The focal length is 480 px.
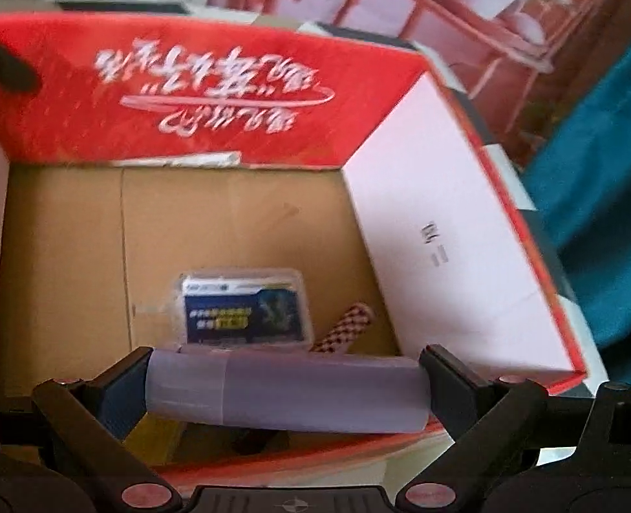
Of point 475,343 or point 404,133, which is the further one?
point 404,133

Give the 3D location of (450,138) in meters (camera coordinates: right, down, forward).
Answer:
(0.085, -0.073, 0.288)

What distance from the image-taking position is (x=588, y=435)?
6.7 cm

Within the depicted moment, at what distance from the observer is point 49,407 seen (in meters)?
0.076

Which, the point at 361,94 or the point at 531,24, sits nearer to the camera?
the point at 361,94

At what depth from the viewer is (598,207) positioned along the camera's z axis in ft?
1.403

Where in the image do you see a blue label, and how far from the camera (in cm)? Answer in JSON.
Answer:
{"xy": [245, 309], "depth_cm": 26.9}

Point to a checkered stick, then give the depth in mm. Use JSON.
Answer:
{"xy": [345, 328], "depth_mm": 305}

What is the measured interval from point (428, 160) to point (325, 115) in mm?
80

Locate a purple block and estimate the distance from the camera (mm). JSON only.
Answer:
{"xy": [287, 400], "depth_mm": 125}

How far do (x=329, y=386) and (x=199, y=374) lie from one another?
0.115ft

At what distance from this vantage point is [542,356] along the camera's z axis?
8.81 inches

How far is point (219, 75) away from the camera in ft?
0.903

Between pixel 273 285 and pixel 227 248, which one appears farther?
pixel 227 248

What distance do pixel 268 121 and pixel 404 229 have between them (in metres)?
0.117

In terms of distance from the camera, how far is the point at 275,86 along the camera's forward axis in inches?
11.55

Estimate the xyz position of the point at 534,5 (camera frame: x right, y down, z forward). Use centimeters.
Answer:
(44.3, -49.1, 79.5)

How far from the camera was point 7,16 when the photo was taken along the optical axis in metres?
0.199

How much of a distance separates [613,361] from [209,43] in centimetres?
48.3

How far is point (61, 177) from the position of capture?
299 mm
